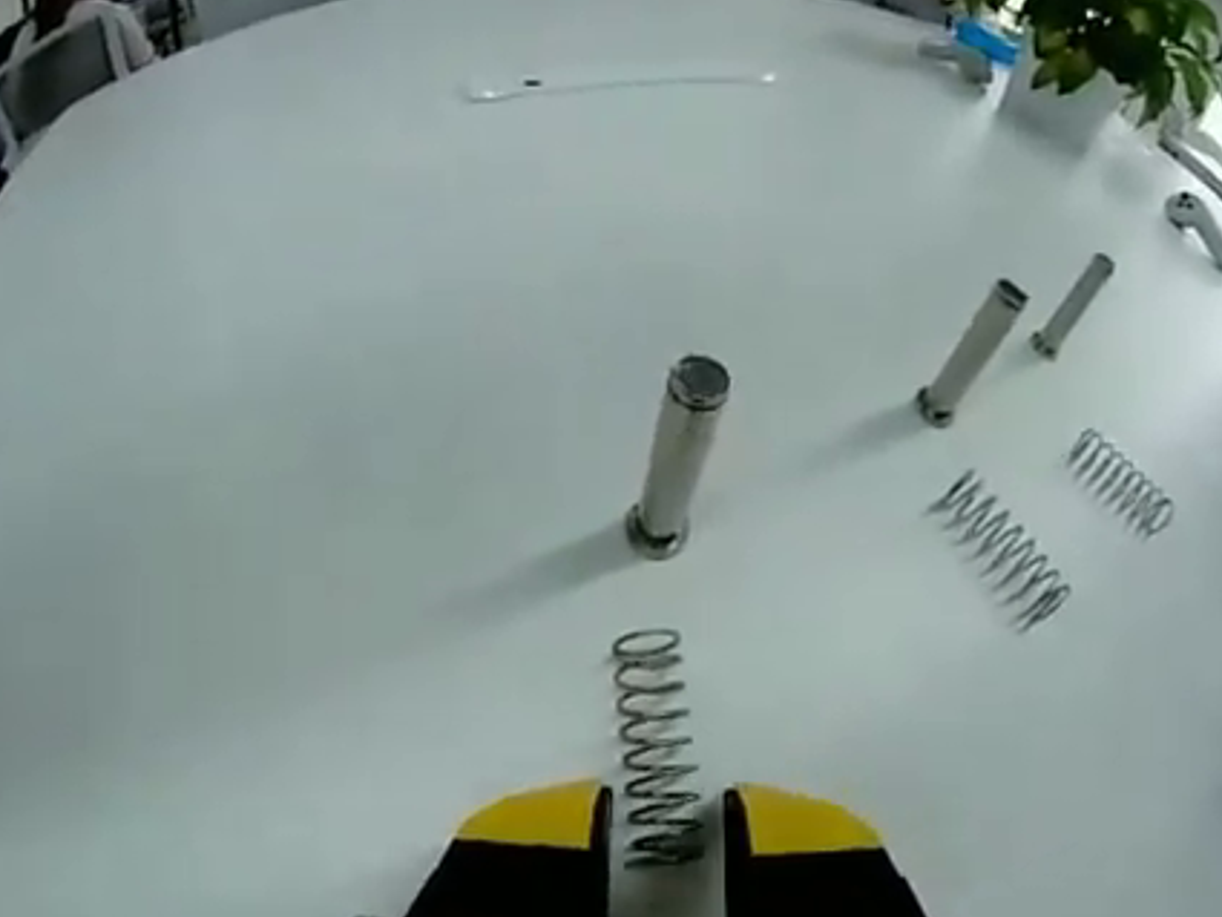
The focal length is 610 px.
Q: How far into the scene is the spring seen at (x=654, y=740), counting from the camera?
A: 13.0 centimeters
Q: What's the spring seen at (x=654, y=740)'s width?
A: 1.6 centimeters
